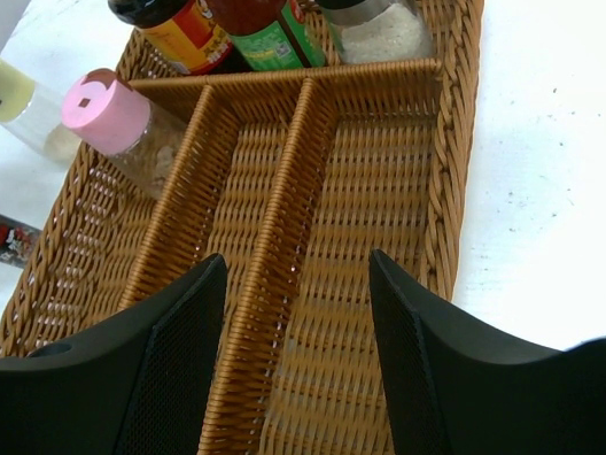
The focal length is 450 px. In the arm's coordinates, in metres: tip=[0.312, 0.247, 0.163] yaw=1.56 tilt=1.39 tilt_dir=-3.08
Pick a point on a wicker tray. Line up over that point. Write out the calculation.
Wicker tray: pixel (308, 168)
Going straight down, the gripper lands at: (398, 342)
Error right in the image ≈ -0.041 m
Error up in the image ≈ 0.110 m
Image right, in the arm's axes = (cos(yaw), sin(yaw)) = (cos(1.56), sin(1.56)) = (0.011, 1.000)
Image up, in the arm's axes = (-sin(yaw), cos(yaw)) = (-1.000, 0.011)
Move = error right × image right + error up × image up = -0.041 × (0.011, 1.000) + 0.110 × (-1.000, 0.011) = (-0.110, -0.040) m
New position = tip + move = (0.312, 0.247) + (-0.110, -0.040) = (0.202, 0.207) m
Length of the move = √((-0.110)² + (-0.040)²) = 0.117 m
Lined up to begin with (within 0.02 m)? 0.117 ≥ 0.02, so no
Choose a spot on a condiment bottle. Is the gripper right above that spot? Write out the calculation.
Condiment bottle: pixel (253, 4)
Going straight down, the gripper lands at: (398, 342)
Error right in the image ≈ -0.044 m
Error up in the image ≈ 0.184 m
Image right, in the arm's axes = (cos(yaw), sin(yaw)) = (cos(1.56), sin(1.56)) = (0.011, 1.000)
Image up, in the arm's axes = (-sin(yaw), cos(yaw)) = (-1.000, 0.011)
Move = error right × image right + error up × image up = -0.044 × (0.011, 1.000) + 0.184 × (-1.000, 0.011) = (-0.184, -0.042) m
New position = tip + move = (0.312, 0.247) + (-0.184, -0.042) = (0.128, 0.205) m
Length of the move = √((-0.184)² + (-0.042)²) = 0.189 m
Lined up (within 0.02 m)? 0.189 ≥ 0.02, so no
